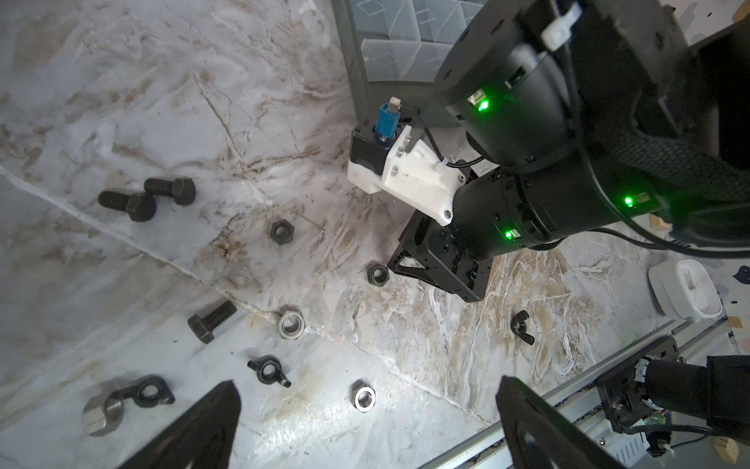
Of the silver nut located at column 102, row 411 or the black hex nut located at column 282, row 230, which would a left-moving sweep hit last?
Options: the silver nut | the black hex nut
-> the silver nut
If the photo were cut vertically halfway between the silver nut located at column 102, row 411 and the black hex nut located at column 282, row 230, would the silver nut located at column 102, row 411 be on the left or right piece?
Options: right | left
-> left
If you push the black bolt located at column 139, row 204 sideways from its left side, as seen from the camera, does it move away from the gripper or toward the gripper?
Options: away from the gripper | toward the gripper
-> toward the gripper
